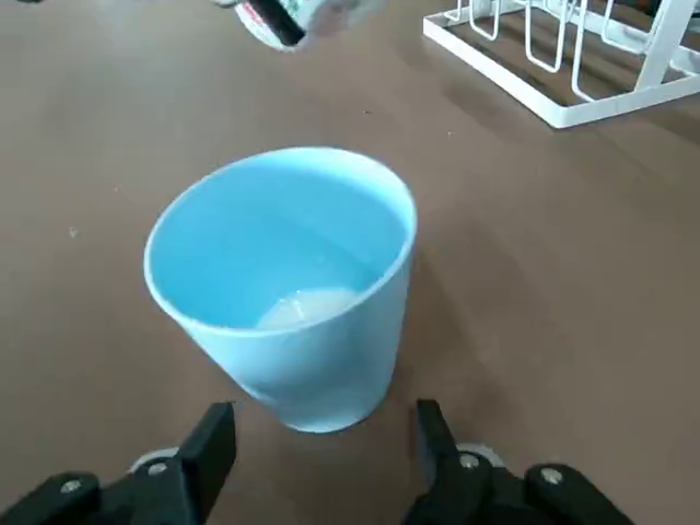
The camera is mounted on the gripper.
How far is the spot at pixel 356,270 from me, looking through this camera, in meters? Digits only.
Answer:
0.160
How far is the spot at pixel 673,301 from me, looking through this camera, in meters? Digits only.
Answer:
0.184
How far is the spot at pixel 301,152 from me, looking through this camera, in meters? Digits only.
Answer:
0.135
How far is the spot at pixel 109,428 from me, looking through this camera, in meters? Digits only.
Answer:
0.173
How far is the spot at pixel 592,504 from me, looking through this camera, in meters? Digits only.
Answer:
0.087
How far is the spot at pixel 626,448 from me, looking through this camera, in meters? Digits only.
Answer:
0.146
